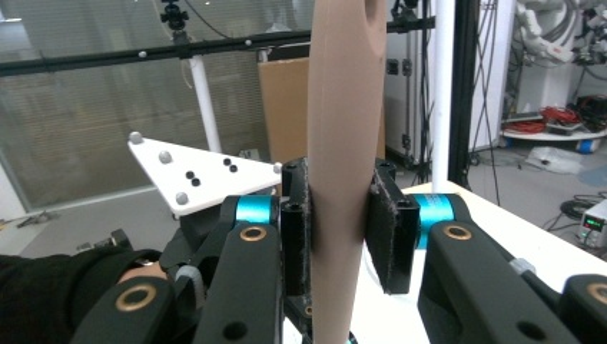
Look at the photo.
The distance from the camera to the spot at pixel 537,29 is 7 feet.
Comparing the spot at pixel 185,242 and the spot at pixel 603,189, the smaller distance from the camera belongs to the spot at pixel 185,242.
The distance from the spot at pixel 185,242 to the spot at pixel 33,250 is 8 feet.
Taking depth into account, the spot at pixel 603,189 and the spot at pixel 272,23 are 8 feet apart.
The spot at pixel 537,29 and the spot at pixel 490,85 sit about 2 feet from each other.
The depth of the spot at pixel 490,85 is 7 feet.
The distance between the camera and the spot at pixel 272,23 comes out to 7 feet.
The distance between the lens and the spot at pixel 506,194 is 6 feet.
